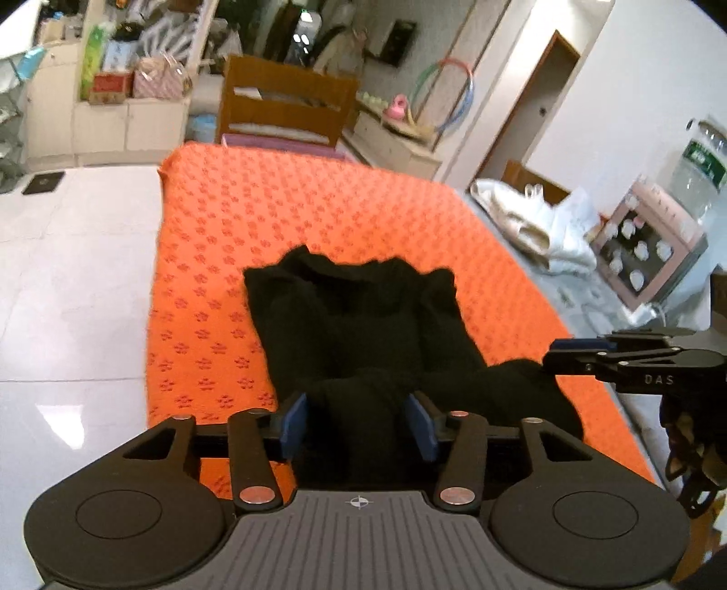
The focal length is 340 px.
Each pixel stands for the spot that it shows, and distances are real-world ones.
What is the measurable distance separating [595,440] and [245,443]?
43.1cm

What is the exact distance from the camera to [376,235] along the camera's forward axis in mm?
445

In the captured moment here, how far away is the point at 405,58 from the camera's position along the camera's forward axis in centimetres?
324.3

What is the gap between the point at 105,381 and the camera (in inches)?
33.78

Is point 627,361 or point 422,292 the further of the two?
point 422,292

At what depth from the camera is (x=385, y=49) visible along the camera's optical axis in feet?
11.057

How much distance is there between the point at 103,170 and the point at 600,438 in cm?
251.6

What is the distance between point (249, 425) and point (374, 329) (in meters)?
0.196

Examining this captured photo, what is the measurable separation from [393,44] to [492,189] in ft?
13.181

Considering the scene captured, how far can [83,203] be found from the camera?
132.7cm

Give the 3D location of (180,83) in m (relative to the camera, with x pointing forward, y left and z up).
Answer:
(1.510, 1.073, 1.396)

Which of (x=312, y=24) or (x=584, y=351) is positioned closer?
(x=584, y=351)

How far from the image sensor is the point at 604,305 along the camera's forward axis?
2.221ft

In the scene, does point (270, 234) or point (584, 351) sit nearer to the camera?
point (584, 351)

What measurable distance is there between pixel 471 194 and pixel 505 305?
410 millimetres

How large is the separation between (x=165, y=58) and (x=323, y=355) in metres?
2.315

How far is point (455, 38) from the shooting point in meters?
2.515

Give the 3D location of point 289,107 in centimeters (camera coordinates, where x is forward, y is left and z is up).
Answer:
(88.1, 20.6, 62.2)

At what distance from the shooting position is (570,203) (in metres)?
0.916

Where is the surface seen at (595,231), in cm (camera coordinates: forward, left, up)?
(88.9, -76.6, 26.9)

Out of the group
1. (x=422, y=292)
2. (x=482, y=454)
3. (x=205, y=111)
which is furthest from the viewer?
(x=205, y=111)

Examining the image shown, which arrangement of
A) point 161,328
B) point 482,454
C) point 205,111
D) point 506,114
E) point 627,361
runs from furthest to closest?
point 506,114 > point 205,111 > point 161,328 > point 627,361 > point 482,454

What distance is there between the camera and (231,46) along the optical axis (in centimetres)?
247.7
